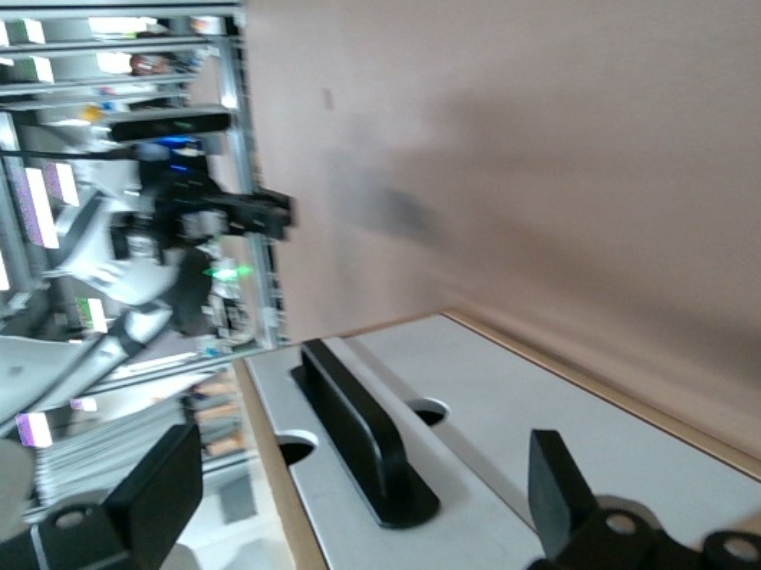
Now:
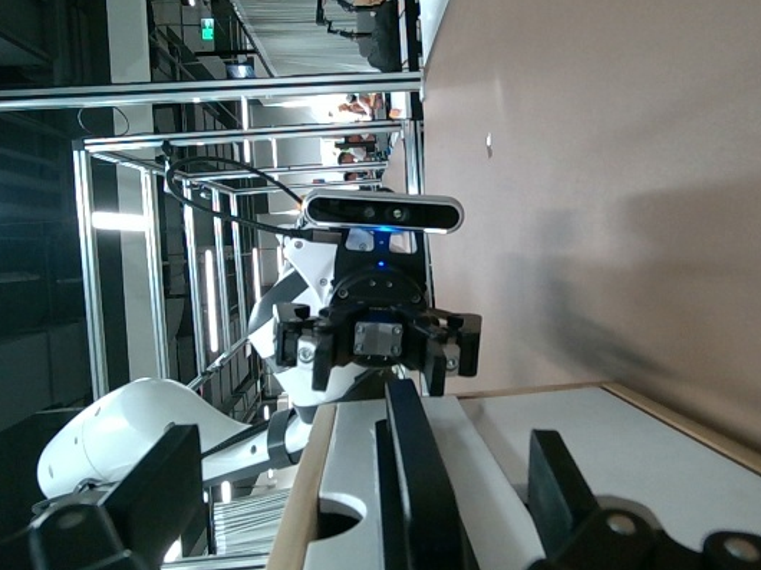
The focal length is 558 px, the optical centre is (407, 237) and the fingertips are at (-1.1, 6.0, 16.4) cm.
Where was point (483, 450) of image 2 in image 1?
[376, 380]
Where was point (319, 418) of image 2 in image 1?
[236, 370]
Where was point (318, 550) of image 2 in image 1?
[297, 473]
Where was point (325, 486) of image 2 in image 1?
[277, 426]
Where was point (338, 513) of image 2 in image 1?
[291, 443]
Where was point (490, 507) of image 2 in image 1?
[405, 428]
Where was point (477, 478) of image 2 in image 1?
[386, 405]
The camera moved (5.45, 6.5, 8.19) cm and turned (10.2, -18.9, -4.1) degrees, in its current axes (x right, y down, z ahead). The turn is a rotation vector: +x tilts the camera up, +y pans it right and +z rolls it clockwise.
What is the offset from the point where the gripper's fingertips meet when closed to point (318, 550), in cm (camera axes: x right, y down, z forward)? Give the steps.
Same point in image 1: (297, 473)
Lens distortion: small
Corrected for the turn = (297, 473) rotated by (-10.2, 18.9, 4.1) degrees = (460, 594)
Disparity in x = 460 - 318 = 142 px
Pixels from centre = 460 - 407 = 53 px
Depth = (focal length · move right - pixels from centre · move ahead) / disparity = (558 · 5.45 - 53 · 8.19) / 142 = (3041.1 - 434.07) / 142 = 2607.03 / 142 = 18.4 cm
Right of the camera = (x - centre x) · depth / focal length = (318 - 407) · 18.4 / 558 = -2.9 cm
Down from the camera = (y - centre y) · depth / focal length = (550 - 237) · 18.4 / 558 = 10.3 cm
Offset = (right, down, depth) - fingertips = (-2.9, 10.3, 18.4) - (-1.1, 6.0, 16.4) = (-1.8, 4.3, 2.0) cm
Between the fingers? no
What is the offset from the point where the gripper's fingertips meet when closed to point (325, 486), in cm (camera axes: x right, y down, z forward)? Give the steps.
Same point in image 1: (277, 426)
Lens distortion: small
Corrected for the turn = (277, 426) rotated by (-10.2, 18.9, 4.1) degrees = (444, 535)
Disparity in x = 444 - 325 = 119 px
Pixels from centre = 444 - 407 = 37 px
Depth = (focal length · move right - pixels from centre · move ahead) / disparity = (558 · 5.45 - 37 · 8.19) / 119 = (3041.1 - 303.03) / 119 = 2738.07 / 119 = 23.0 cm
Right of the camera = (x - centre x) · depth / focal length = (325 - 407) · 23.0 / 558 = -3.4 cm
Down from the camera = (y - centre y) · depth / focal length = (486 - 237) · 23.0 / 558 = 10.3 cm
Offset = (right, down, depth) - fingertips = (-3.4, 10.3, 23.0) - (-1.1, 6.0, 16.4) = (-2.3, 4.3, 6.6) cm
Between the fingers? no
